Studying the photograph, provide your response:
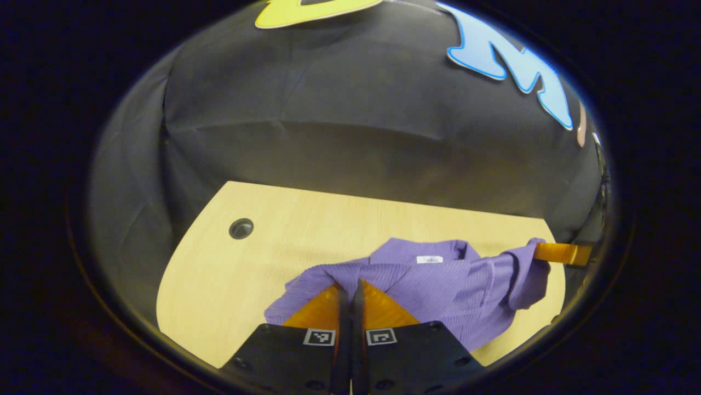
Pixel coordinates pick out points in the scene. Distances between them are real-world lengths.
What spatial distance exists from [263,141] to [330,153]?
0.586 ft

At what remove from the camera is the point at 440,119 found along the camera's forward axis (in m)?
0.27

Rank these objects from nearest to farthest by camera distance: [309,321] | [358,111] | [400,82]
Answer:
[309,321]
[400,82]
[358,111]

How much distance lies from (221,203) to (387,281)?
0.46 meters

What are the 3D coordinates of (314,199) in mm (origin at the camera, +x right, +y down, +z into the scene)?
(-88, -4, 423)

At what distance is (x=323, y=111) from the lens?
0.31 meters

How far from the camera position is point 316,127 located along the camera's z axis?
332mm

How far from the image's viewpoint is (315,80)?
262mm

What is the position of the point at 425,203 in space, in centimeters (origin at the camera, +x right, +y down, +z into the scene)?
(20.0, 0.7, 43.5)

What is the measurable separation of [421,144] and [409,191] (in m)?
0.14

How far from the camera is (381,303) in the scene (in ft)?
0.33

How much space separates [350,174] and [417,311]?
34.5 centimetres

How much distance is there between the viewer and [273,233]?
330mm

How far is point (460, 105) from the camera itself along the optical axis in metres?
0.24

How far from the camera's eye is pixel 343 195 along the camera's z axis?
442 mm

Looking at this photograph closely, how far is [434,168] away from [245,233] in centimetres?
44.5

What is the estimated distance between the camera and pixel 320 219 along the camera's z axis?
14.72 inches

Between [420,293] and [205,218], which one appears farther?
[205,218]

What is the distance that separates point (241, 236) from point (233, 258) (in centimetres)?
6.2

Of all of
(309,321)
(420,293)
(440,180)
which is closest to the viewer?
(309,321)

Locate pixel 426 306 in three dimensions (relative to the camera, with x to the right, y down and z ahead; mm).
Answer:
(72, 114, 126)

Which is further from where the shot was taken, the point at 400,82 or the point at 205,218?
the point at 205,218

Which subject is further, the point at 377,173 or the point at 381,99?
the point at 377,173
